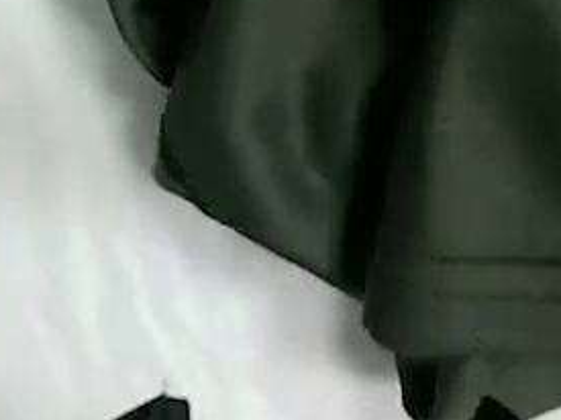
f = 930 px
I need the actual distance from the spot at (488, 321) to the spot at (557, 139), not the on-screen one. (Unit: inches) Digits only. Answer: 1.4
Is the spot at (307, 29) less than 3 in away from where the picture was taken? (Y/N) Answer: N
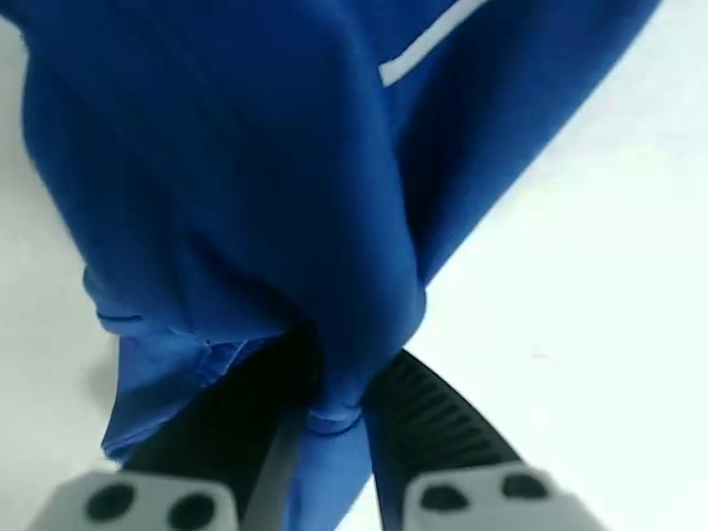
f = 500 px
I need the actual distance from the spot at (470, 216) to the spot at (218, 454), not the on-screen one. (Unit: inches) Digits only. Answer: 3.4
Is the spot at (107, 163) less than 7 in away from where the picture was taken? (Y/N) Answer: Y
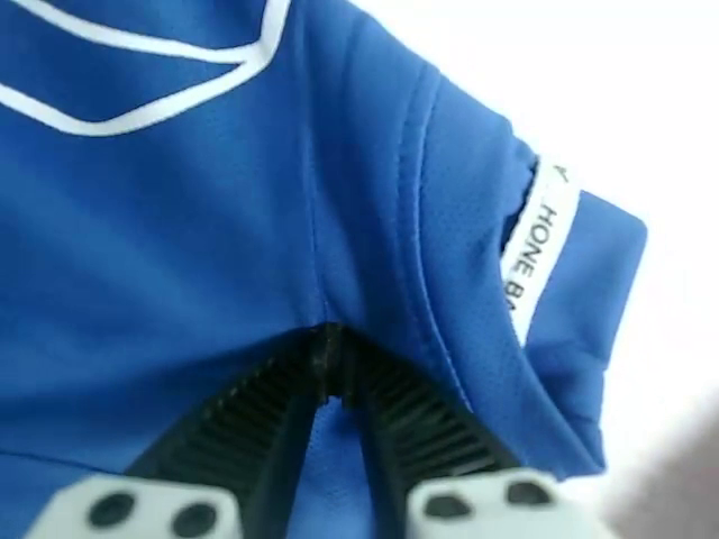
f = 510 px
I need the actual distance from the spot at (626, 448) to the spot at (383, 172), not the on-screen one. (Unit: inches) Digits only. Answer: 3.8
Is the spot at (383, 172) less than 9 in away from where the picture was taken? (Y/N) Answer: Y
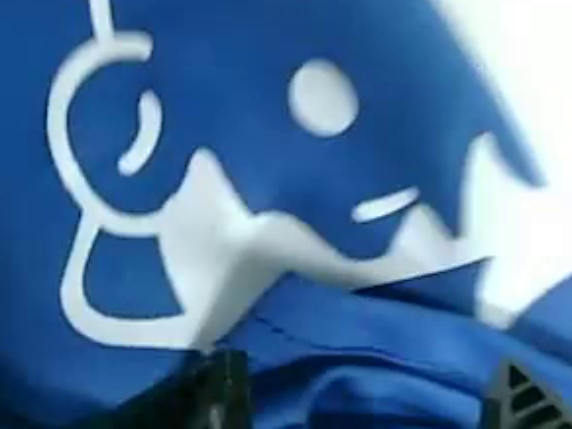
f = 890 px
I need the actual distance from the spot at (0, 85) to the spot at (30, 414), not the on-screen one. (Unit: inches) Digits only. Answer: 2.2
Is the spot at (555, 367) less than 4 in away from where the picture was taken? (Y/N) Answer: N
